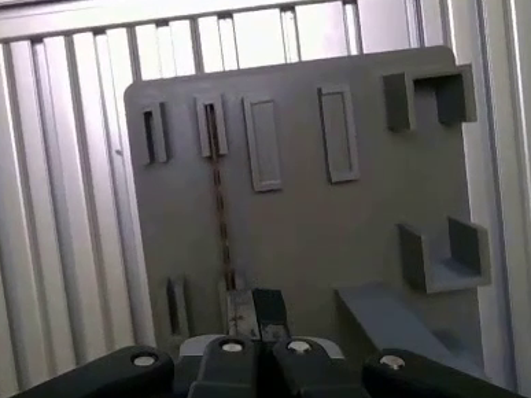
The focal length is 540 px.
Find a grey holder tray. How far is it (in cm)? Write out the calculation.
Location: (342, 166)
Edges: (143, 235), (466, 203)
Span in pixels = sqrt((466 - 143)^2 + (235 - 203)^2) = 325 px
Real span ≈ 20.4 cm
Depth = focal length * real span / span in pixels = 540 * 20.4 / 325 = 33.9 cm
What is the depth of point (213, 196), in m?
0.336
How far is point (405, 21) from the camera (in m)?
0.340
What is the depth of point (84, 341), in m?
0.349
